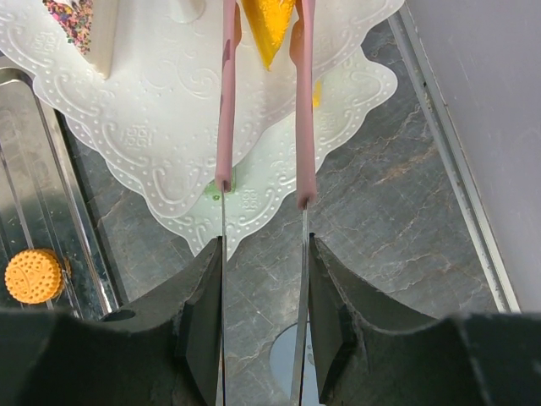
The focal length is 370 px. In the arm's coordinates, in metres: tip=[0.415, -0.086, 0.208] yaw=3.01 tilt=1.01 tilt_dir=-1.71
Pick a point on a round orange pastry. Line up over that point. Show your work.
Round orange pastry: at (32, 275)
Spot straight below the gripper: (268, 248)
Gap right in the image ~ -0.215 m
Gap up in the image ~ -0.024 m
Image right, in the arm's axes = (cos(yaw), sin(yaw)) = (cos(3.01), sin(3.01)) = (-0.991, 0.131)
Image up, in the arm's axes = (-sin(yaw), cos(yaw)) = (-0.131, -0.991)
Move = gap right * image right + gap up * image up = -0.215 * (-0.991, 0.131) + (-0.024) * (-0.131, -0.991) = (0.216, -0.004) m
Target = tip + move = (0.415, -0.086) + (0.216, -0.004) = (0.631, -0.090) m
Distance to move = sqrt(0.216**2 + (-0.004)**2) = 0.216 m
Already lined up (within 0.02 m)? 0.216 >= 0.02, so no
